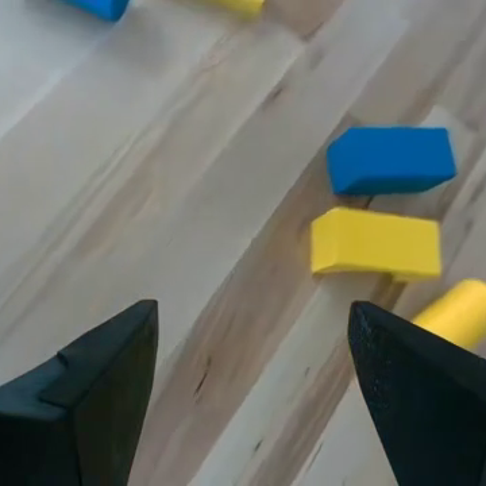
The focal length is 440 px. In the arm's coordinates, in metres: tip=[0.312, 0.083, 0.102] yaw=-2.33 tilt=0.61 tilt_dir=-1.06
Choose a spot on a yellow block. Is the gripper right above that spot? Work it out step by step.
Yellow block: at (375, 245)
Going straight down, the gripper lands at: (197, 337)
Gap right in the picture ≈ 0.086 m
Gap up in the picture ≈ 0.044 m
Picture right, in the arm's axes = (cos(yaw), sin(yaw)) = (cos(-2.33), sin(-2.33)) = (-0.688, -0.725)
Picture up, in the arm's axes = (-sin(yaw), cos(yaw)) = (0.725, -0.688)
Move = gap right * picture right + gap up * picture up = 0.086 * (-0.688, -0.725) + 0.044 * (0.725, -0.688) = (-0.027, -0.093) m
Goal = tip + move = (0.312, 0.083) + (-0.027, -0.093) = (0.285, -0.010) m
Length of the move = sqrt((-0.027)^2 + (-0.093)^2) = 0.097 m
Lined up (within 0.02 m)? 0.097 >= 0.02, so no
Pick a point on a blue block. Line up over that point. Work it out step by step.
Blue block: at (390, 157)
Going straight down, the gripper lands at: (197, 337)
Gap right in the picture ≈ 0.098 m
Gap up in the picture ≈ 0.092 m
Picture right, in the arm's axes = (cos(yaw), sin(yaw)) = (cos(-2.33), sin(-2.33)) = (-0.688, -0.725)
Picture up, in the arm's axes = (-sin(yaw), cos(yaw)) = (0.725, -0.688)
Move = gap right * picture right + gap up * picture up = 0.098 * (-0.688, -0.725) + 0.092 * (0.725, -0.688) = (-0.001, -0.134) m
Goal = tip + move = (0.312, 0.083) + (-0.001, -0.134) = (0.311, -0.051) m
Length of the move = sqrt((-0.001)^2 + (-0.134)^2) = 0.134 m
Already lined up (within 0.02 m)? 0.134 >= 0.02, so no
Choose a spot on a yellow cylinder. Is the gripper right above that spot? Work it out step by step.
Yellow cylinder: at (458, 313)
Going straight down, the gripper lands at: (197, 337)
Gap right in the picture ≈ 0.133 m
Gap up in the picture ≈ 0.011 m
Picture right, in the arm's axes = (cos(yaw), sin(yaw)) = (cos(-2.33), sin(-2.33)) = (-0.688, -0.725)
Picture up, in the arm's axes = (-sin(yaw), cos(yaw)) = (0.725, -0.688)
Move = gap right * picture right + gap up * picture up = 0.133 * (-0.688, -0.725) + 0.011 * (0.725, -0.688) = (-0.084, -0.104) m
Goal = tip + move = (0.312, 0.083) + (-0.084, -0.104) = (0.228, -0.021) m
Length of the move = sqrt((-0.084)^2 + (-0.104)^2) = 0.134 m
Lined up (within 0.02 m)? 0.134 >= 0.02, so no
